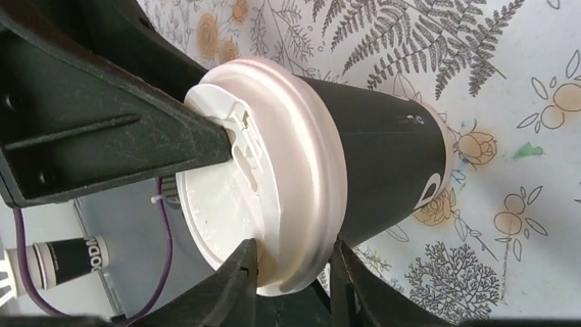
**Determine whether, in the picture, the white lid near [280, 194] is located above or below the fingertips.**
Above.

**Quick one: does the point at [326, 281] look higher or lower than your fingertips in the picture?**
Lower.

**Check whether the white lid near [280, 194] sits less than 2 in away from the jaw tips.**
Yep.

